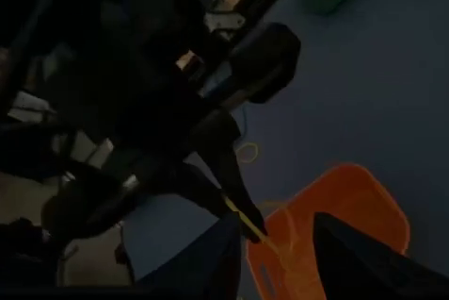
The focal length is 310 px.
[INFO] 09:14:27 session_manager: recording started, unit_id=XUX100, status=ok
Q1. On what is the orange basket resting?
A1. On a blue-grey surface.

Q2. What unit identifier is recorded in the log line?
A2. The unit identifier recorded is XUX100.

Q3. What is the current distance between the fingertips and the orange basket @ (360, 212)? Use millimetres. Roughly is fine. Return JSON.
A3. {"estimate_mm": 246}

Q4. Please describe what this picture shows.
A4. In a dimly lit scene, dark robotic equipment holds a thin yellow item over an orange basket on a blue-grey surface, with a small yellow loop lying nearby.

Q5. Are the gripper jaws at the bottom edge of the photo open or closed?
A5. The gripper jaws at the bottom edge are open.

